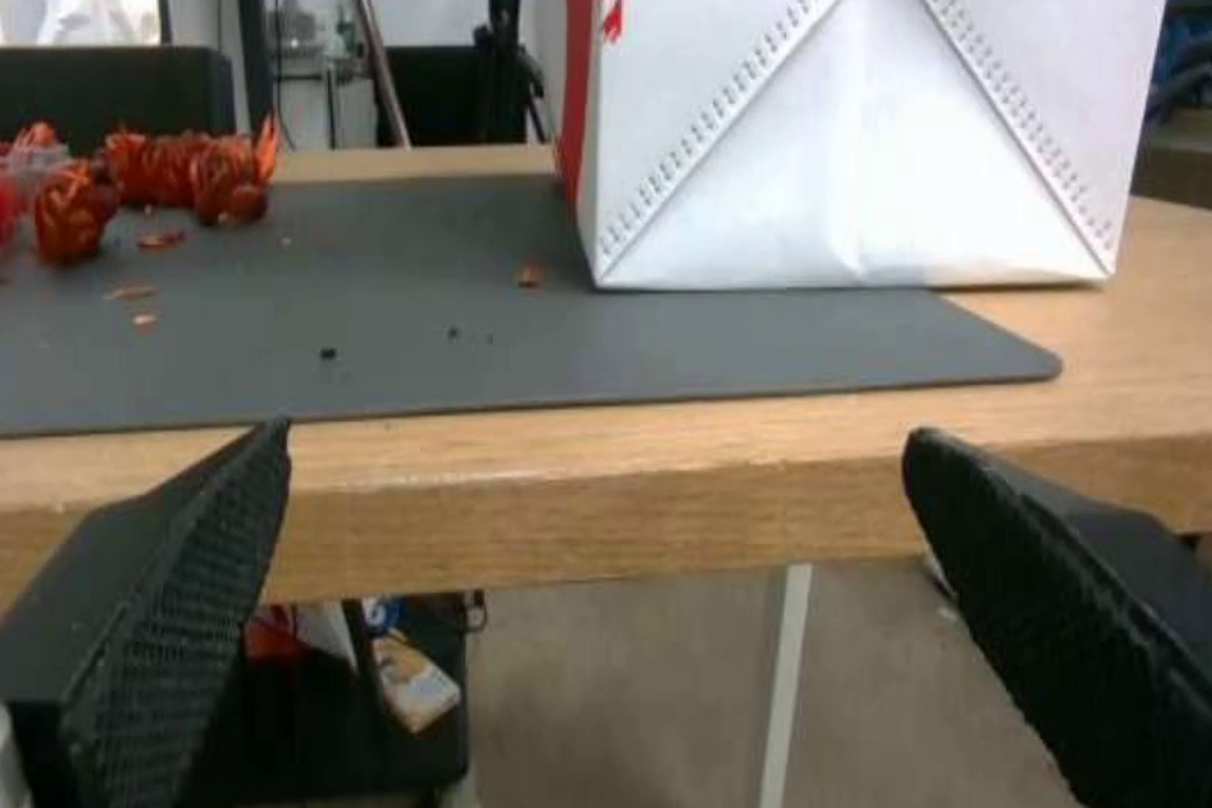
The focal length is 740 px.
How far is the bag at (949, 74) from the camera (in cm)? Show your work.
Physical size ~ 19.8 cm
Opposite edges: (594, 74), (1148, 74)
Apparent size = 1148 - 594 = 554 px
Distance from the camera = focal length * physical size / apparent size = 740 * 19.8 / 554 = 26.4 cm
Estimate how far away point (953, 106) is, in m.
0.259
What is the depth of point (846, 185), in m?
0.262
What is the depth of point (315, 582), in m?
0.161
